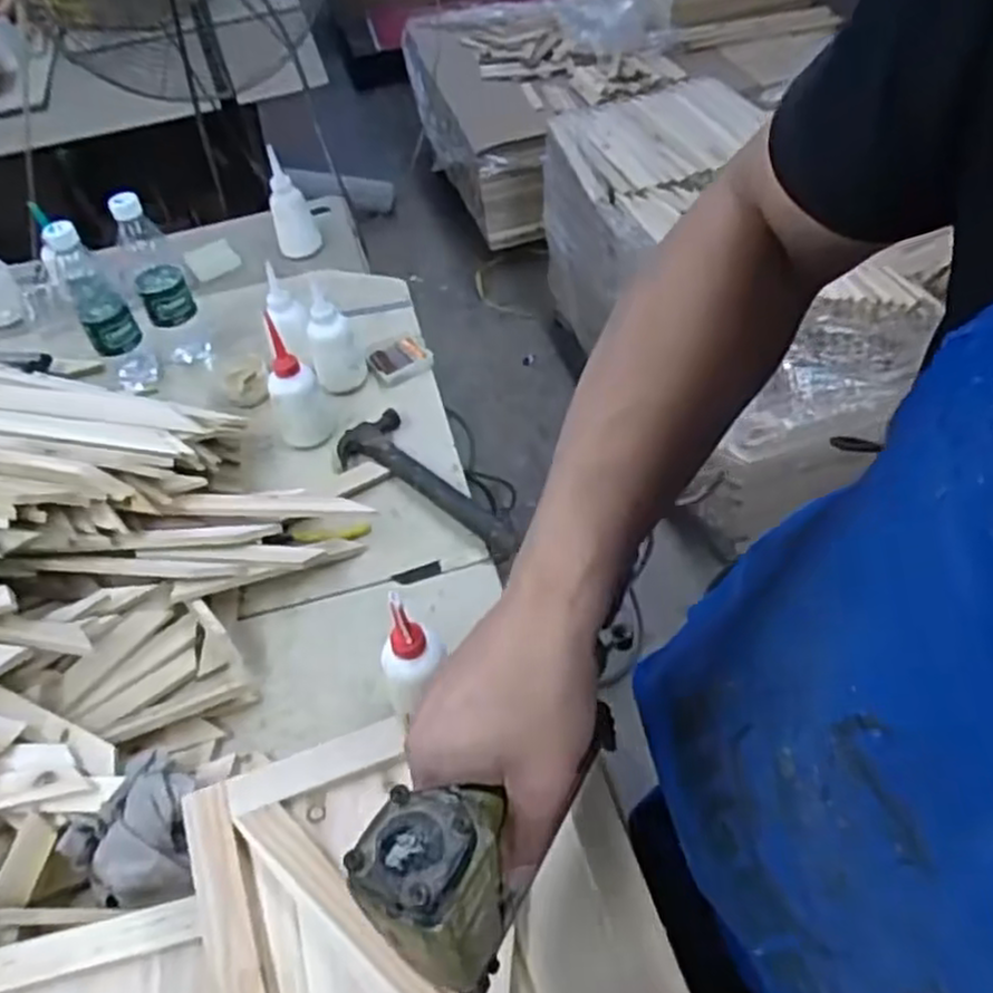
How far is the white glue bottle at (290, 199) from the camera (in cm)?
125.8
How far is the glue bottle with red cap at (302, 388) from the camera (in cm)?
92.7
